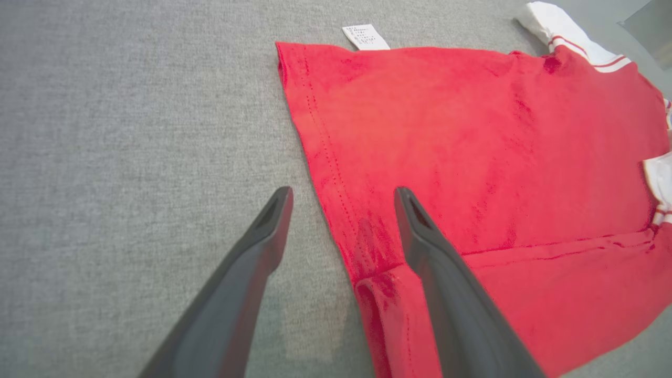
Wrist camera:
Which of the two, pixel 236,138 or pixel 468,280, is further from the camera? Pixel 236,138, I'd say.
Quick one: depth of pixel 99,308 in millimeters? Roughly 101 mm.
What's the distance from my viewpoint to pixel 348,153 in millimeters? I'd say 153 mm.
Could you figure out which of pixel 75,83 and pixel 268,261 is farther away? I think pixel 75,83.
